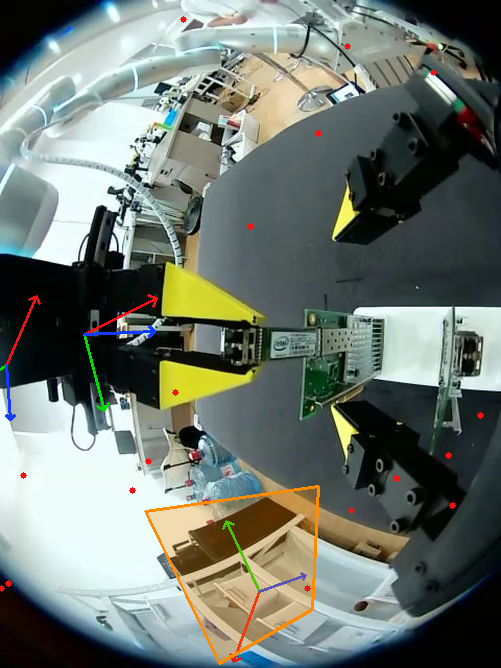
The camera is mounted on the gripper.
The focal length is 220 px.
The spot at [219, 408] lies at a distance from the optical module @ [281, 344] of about 41.1 cm.
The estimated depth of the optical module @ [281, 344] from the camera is 11.2 cm.
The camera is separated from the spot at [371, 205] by 6.8 cm.
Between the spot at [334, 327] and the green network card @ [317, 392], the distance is 4.4 cm.
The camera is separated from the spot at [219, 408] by 46.9 cm.
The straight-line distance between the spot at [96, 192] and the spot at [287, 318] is 304.6 cm.
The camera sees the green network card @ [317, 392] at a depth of 12.7 cm.
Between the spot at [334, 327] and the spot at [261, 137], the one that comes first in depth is the spot at [334, 327].
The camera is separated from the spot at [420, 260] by 17.9 cm.
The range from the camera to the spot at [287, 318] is 32.6 cm.
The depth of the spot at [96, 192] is 185.5 cm.
